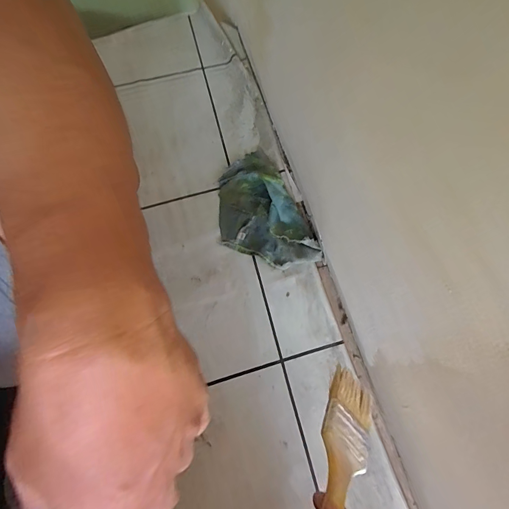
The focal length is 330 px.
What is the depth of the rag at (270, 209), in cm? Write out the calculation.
Endpoints: (251, 152), (314, 261)
Real span ≈ 22.7 cm
Apparent span = √((314 − 251)² + (261 − 152)²) = 126 px
Depth = focal length × real span / apparent span = 330 × 22.7 / 126 = 59.5 cm
